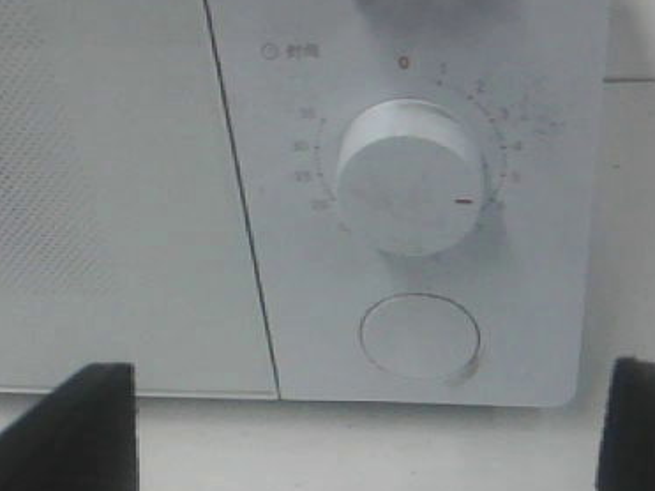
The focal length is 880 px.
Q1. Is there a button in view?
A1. yes

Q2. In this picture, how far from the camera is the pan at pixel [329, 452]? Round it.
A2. No pan in view, so I can't say.

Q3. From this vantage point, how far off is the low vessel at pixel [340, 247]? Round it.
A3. I don't see any low vessel in this image.

